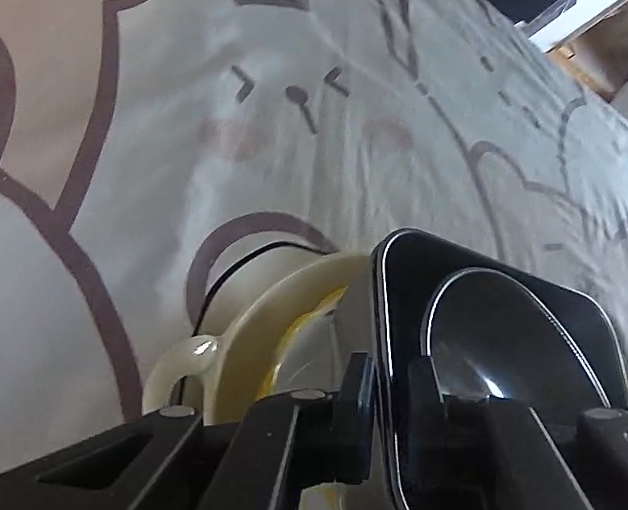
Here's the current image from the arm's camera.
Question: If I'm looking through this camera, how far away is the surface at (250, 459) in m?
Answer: 0.082

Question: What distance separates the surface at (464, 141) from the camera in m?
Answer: 0.504

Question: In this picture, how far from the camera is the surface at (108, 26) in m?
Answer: 0.322

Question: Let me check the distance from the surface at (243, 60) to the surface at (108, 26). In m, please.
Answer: 0.095

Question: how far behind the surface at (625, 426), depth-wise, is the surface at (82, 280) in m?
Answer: 0.177

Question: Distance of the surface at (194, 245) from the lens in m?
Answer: 0.304

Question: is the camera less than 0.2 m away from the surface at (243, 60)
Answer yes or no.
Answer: No

